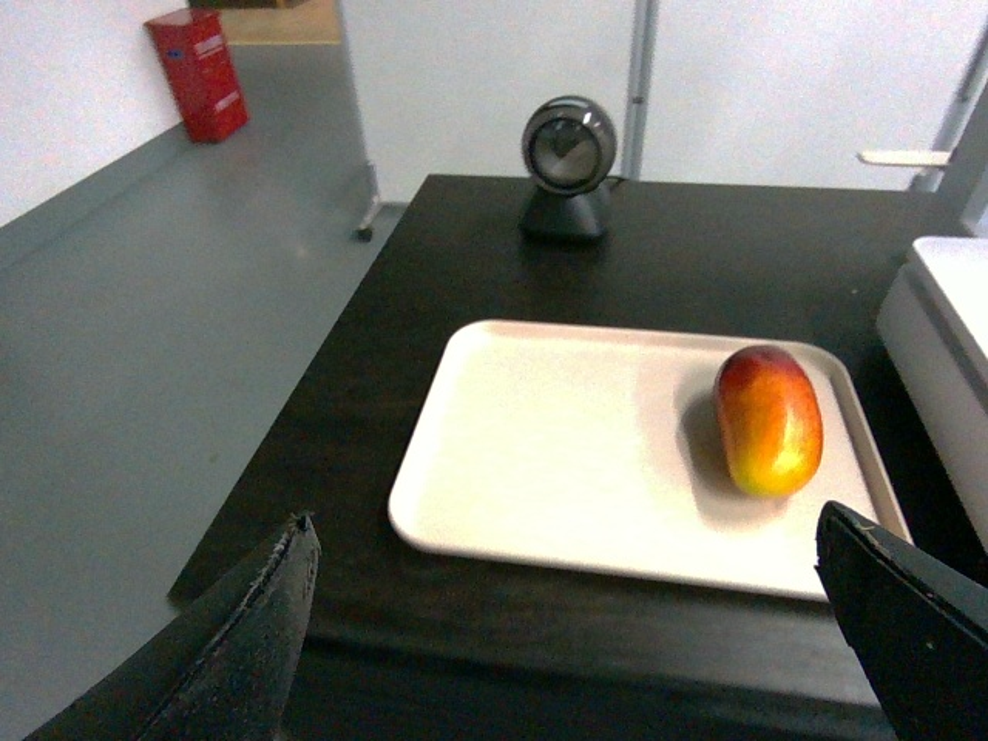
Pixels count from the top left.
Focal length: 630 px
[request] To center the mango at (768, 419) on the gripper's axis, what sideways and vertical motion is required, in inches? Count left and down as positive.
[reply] -5.7, 5.2
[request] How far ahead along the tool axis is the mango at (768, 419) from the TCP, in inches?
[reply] 8.9
